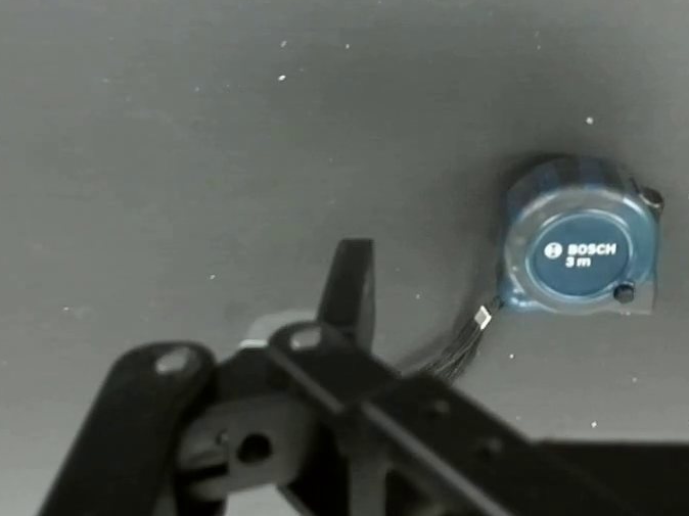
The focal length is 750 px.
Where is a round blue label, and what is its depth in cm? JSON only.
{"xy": [582, 245], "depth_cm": 28.0}
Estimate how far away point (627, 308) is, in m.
0.294
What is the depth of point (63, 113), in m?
0.296
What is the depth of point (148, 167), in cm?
30.6
